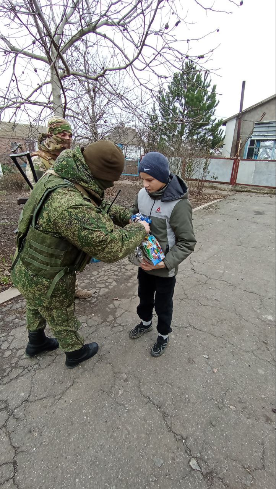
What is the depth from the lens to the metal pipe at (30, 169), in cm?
184.2
